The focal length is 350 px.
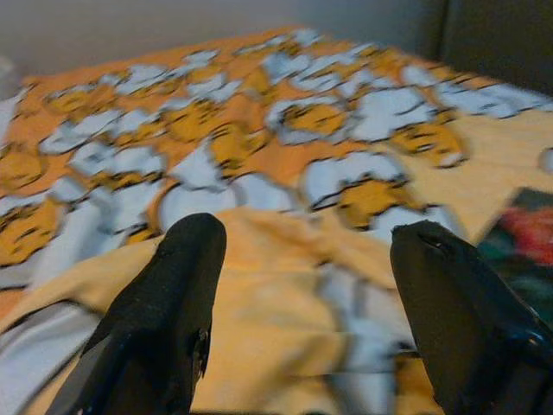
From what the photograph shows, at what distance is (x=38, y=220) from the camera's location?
0.437 m

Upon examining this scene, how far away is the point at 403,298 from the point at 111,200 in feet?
1.417

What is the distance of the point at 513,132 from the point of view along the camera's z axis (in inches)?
19.11

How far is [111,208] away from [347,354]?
34.7 centimetres

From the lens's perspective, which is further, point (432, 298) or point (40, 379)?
point (40, 379)

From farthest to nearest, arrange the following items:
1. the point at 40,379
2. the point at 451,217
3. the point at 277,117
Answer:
the point at 277,117 → the point at 451,217 → the point at 40,379

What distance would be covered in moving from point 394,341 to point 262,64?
0.720 meters

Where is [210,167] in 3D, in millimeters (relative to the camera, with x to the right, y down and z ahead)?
(-96, -61, 495)

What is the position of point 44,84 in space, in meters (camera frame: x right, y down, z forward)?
(-0.608, -0.329, 0.908)

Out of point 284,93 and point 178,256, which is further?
point 284,93

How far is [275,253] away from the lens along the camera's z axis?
0.318m

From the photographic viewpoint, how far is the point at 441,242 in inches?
3.28

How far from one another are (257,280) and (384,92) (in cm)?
49.7

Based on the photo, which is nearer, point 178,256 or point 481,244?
point 178,256

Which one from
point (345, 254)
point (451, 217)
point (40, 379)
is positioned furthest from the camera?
point (451, 217)

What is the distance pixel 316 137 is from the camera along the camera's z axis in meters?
0.542

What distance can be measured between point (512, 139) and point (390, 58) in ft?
1.282

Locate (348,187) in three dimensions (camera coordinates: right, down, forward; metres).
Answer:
(0.083, -0.028, 0.421)

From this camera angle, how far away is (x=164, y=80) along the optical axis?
0.845m

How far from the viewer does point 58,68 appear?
1012 millimetres

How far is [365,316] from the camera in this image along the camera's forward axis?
0.857ft

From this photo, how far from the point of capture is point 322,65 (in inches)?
31.62

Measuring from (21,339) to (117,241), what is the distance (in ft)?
0.475
